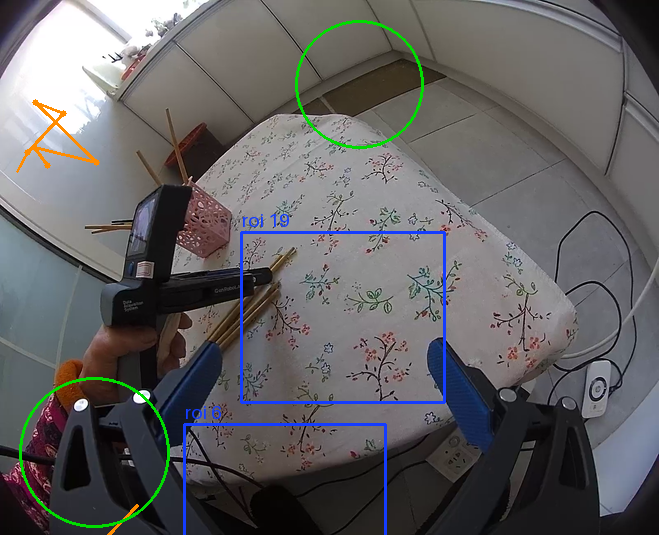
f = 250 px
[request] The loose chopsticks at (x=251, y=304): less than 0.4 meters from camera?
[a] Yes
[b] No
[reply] a
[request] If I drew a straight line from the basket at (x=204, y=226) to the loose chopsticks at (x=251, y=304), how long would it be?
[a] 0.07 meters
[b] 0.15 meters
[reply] b
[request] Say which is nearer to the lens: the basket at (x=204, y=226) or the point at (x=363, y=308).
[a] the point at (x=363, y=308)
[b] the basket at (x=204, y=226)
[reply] a
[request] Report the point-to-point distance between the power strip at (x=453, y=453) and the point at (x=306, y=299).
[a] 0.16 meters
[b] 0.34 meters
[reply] b
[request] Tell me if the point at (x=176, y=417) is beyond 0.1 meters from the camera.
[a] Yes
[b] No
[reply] b
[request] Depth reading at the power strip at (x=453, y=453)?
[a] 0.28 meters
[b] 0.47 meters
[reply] a
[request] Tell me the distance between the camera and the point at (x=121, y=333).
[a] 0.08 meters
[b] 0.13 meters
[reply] b
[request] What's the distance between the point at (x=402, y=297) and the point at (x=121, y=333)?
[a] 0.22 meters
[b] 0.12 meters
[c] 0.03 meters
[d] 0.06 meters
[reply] a
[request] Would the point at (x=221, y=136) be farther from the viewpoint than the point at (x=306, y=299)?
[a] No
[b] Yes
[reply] b
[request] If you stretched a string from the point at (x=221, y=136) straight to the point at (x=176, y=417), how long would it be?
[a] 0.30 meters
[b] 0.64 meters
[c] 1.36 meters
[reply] c
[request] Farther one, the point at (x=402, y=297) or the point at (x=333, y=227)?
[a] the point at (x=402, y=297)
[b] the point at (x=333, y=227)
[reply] b
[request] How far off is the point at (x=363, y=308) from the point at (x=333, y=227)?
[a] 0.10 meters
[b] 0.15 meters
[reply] a
